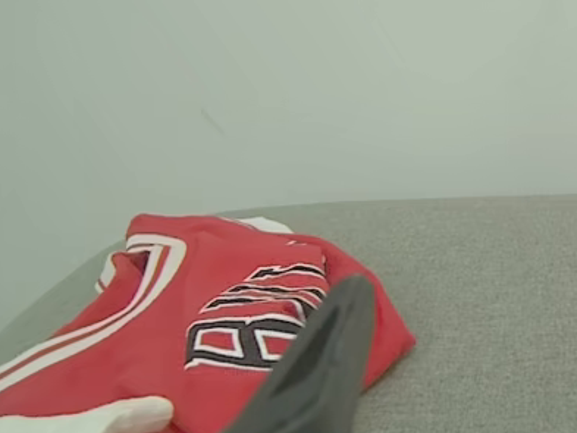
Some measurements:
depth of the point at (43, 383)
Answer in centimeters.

It's 33 centimeters away.

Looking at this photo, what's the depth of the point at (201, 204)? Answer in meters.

The camera is 0.76 meters from the point at (201, 204).

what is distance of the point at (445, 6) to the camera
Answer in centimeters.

61 centimeters from the camera.

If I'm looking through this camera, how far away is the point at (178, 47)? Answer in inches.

Estimated at 28 inches.

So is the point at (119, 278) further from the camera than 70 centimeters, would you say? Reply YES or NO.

NO

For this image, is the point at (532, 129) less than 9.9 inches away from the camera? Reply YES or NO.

NO

